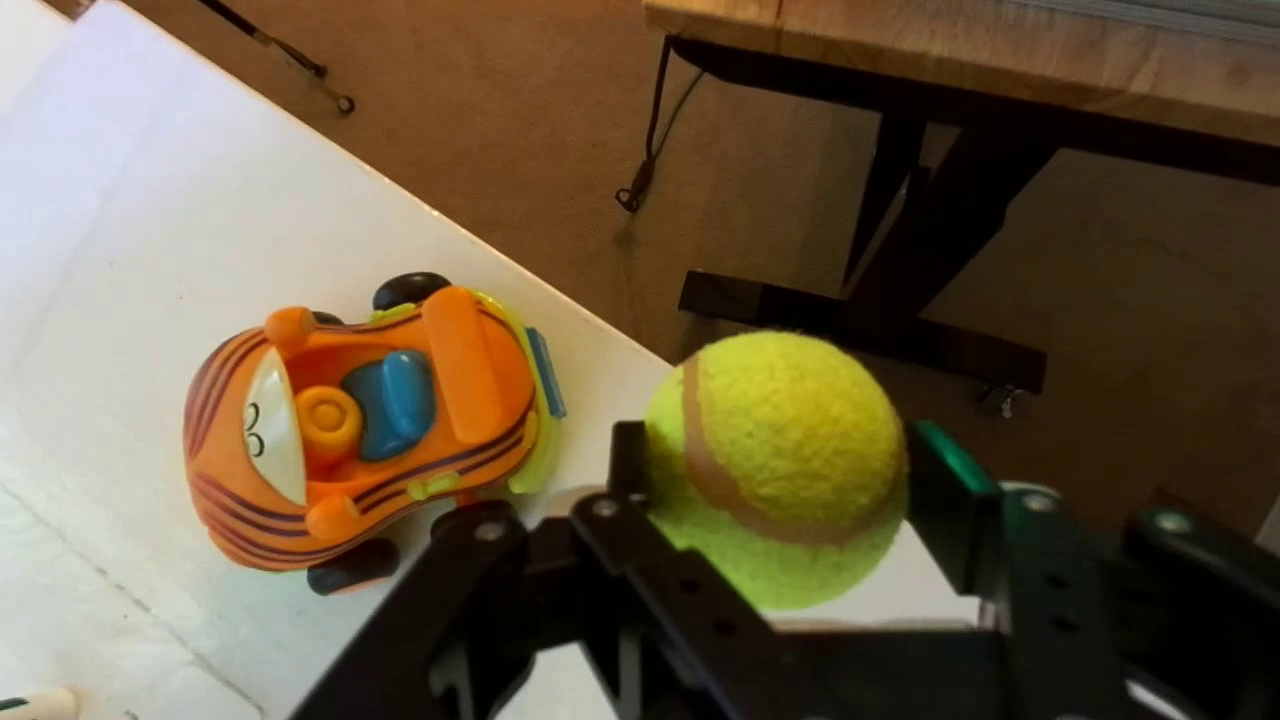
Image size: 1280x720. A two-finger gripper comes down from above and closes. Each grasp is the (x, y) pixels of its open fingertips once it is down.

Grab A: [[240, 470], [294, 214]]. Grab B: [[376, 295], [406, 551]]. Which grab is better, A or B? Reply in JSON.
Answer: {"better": "B", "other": "finger_hits_object"}

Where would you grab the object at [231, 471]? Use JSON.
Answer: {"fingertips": [[343, 291], [409, 551]]}

